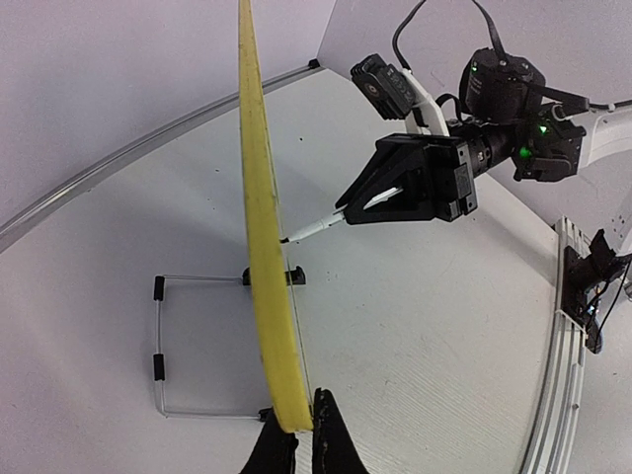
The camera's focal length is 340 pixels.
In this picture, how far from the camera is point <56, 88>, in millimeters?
Approx. 314 millimeters

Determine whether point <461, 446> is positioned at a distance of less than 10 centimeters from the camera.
No

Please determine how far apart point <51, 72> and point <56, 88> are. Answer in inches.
Approx. 1.0 inches

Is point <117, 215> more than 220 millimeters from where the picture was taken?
Yes

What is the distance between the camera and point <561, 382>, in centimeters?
Approx. 39.9 centimeters

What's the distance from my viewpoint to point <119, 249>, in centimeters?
Approx. 36.2 centimeters

